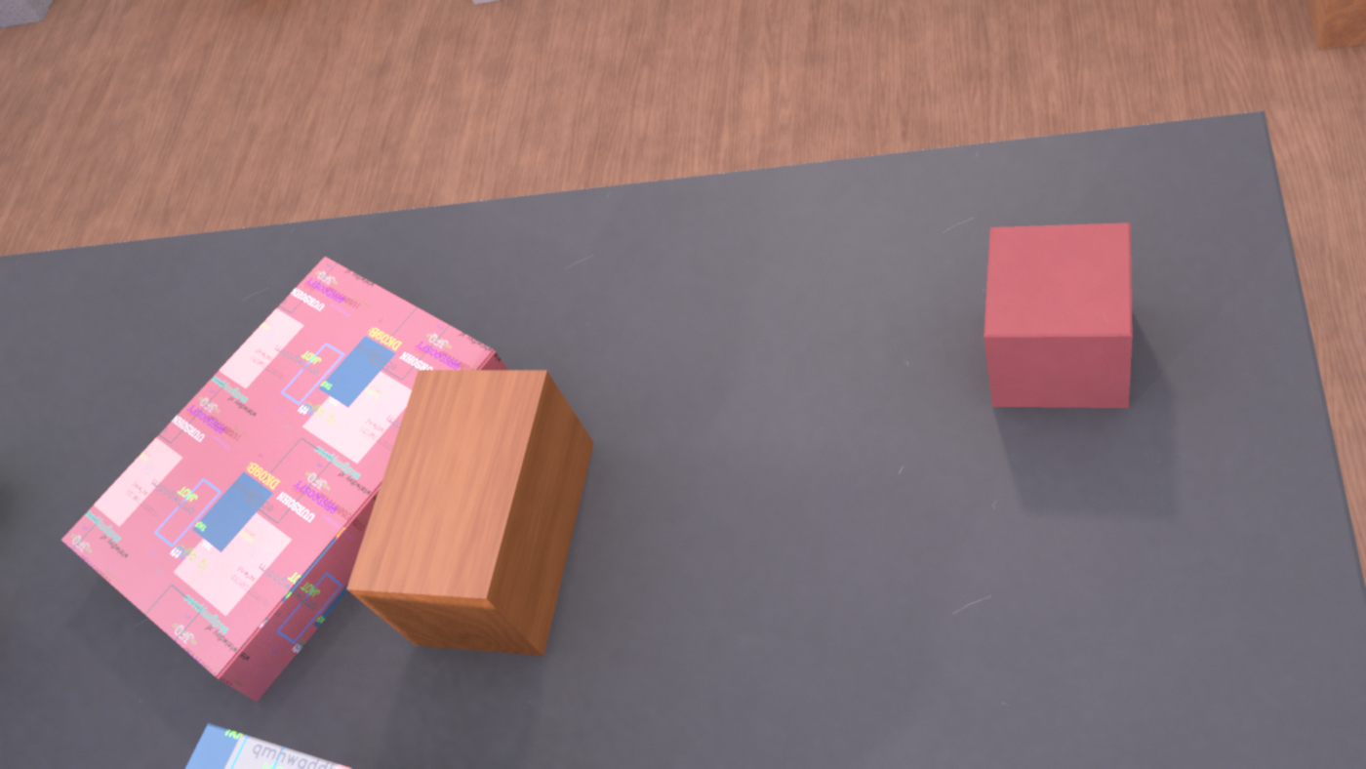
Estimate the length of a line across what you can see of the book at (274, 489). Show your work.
Actual size ~ 17.4 cm
Edges: (156, 623), (429, 314)
Size in pixels = sqrt((429 - 156)**2 + (623 - 314)**2) = 412 px
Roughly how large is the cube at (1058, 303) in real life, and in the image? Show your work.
Actual size ~ 7.0 cm
Edges: (1058, 225), (1058, 406)
Size in pixels = 406 - 225 = 181 px
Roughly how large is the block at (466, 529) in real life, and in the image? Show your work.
Actual size ~ 11.4 cm
Edges: (439, 647), (504, 369)
Size in pixels = sqrt((504 - 439)**2 + (647 - 369)**2) = 285 px
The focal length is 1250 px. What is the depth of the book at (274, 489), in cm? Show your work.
Distance from the camera = focal length * actual size / size in pixels = 1250 * 17.4 / 412 = 52.8 cm
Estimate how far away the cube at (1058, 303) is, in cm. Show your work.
Distance from the camera = focal length * actual size / size in pixels = 1250 * 7.0 / 181 = 48.3 cm
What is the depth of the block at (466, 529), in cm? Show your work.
Distance from the camera = focal length * actual size / size in pixels = 1250 * 11.4 / 285 = 50.0 cm
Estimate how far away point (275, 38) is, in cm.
209.4
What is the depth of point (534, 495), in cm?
48.6
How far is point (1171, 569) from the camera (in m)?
0.448
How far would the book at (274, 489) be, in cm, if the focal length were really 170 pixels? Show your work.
Distance from the camera = focal length * actual size / size in pixels = 170 * 17.4 / 412 = 7.2 cm
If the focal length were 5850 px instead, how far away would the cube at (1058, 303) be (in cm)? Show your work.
Distance from the camera = focal length * actual size / size in pixels = 5850 * 7.0 / 181 = 226.2 cm
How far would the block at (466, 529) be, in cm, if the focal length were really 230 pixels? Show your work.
Distance from the camera = focal length * actual size / size in pixels = 230 * 11.4 / 285 = 9.2 cm
